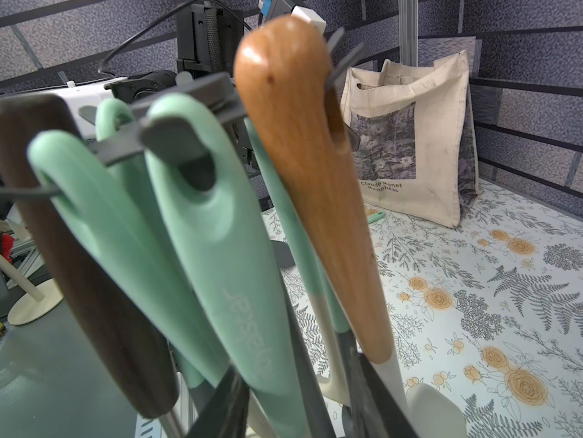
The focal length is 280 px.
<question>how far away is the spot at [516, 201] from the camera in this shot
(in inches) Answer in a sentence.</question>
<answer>The spot at [516, 201] has a depth from the camera of 22.9 in.</answer>
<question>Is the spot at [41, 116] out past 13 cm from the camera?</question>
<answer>No.</answer>
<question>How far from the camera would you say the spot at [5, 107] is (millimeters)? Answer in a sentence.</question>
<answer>In camera coordinates, the spot at [5, 107] has a depth of 65 mm.</answer>
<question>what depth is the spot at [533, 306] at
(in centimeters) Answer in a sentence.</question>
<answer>The estimated depth of the spot at [533, 306] from the camera is 41.0 cm.</answer>
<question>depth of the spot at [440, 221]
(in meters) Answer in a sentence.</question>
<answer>From where the picture was taken, the spot at [440, 221] is about 0.586 m away.</answer>
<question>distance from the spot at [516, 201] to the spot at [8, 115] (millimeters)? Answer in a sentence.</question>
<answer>A string stretched from the spot at [516, 201] to the spot at [8, 115] would measure 754 mm.</answer>
